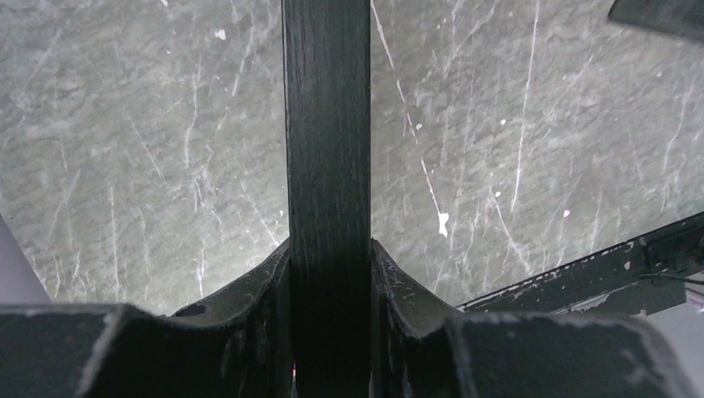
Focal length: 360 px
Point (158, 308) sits 0.463 meters from the camera.
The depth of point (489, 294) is 0.506 meters.
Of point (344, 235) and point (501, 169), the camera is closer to point (344, 235).
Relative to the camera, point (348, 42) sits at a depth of 0.099 meters.
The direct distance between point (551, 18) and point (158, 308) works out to 0.626 meters.
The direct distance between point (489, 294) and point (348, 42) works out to 0.485 meters.
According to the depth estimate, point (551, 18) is 0.447 meters from the camera.
